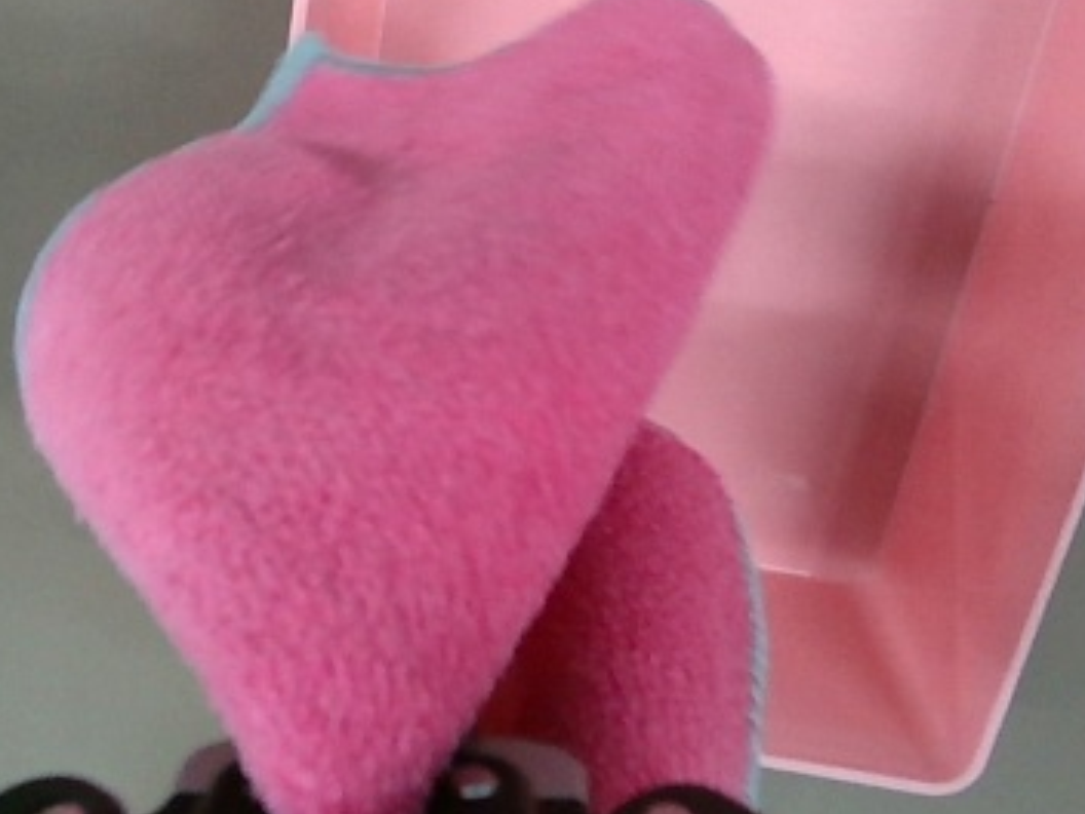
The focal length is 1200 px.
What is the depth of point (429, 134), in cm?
18.2
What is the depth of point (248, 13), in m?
0.405
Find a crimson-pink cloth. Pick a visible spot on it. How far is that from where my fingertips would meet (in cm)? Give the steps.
Where the fingertips would meet: at (406, 692), depth ≈ 16.4 cm
Crimson-pink cloth: at (349, 346), depth ≈ 13.9 cm
Ahead = object depth - fingertip depth = 13.9 - 16.4 = -2.5 cm
Right of the fingertips ≈ -0.5 cm
Down from the fingertips ≈ -4.9 cm
Total distance = √(ahead² + right² + down²) = √((-2.5)² + (-0.5)² + (-4.9)²) = 5.5 cm
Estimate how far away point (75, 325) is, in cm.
14.0
